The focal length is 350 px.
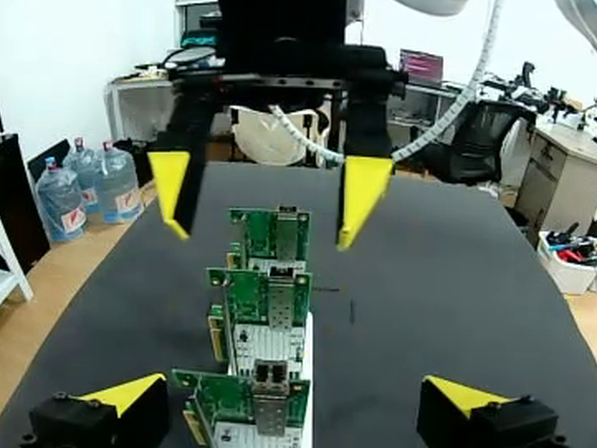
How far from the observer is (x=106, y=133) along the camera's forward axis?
8.229 feet

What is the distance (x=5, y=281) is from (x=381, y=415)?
1.68 m

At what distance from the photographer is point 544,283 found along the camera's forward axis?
438 mm

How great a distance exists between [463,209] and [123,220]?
188.4cm

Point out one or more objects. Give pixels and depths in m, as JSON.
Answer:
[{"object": "silver network port", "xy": [265, 409], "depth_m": 0.144}]

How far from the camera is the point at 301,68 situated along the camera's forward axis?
0.580ft

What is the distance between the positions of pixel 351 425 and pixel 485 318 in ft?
0.75

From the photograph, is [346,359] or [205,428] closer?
[205,428]

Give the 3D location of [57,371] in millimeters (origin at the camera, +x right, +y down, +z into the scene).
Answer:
(-255, 149, 278)

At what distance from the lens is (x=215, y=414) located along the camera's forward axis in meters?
0.16

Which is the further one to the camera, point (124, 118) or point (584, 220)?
point (124, 118)

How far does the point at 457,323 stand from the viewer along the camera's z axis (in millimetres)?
373

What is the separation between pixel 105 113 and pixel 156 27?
1060 mm

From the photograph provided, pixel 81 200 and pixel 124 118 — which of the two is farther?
pixel 124 118

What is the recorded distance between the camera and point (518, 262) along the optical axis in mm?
482

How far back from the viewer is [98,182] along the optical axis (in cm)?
178.3

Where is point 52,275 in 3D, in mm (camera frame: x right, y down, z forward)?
(-1273, 238, 1459)

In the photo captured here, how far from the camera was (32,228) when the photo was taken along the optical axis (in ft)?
4.88
